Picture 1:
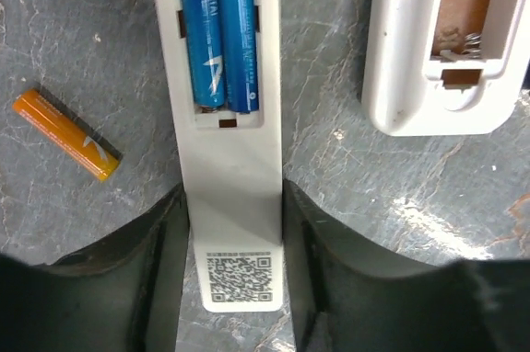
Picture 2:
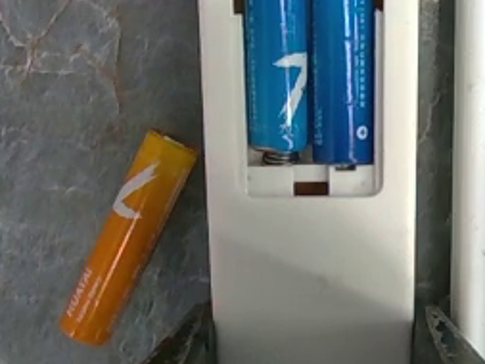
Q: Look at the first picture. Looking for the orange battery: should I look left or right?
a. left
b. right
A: a. left
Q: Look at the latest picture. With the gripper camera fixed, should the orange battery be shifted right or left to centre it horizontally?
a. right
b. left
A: a. right
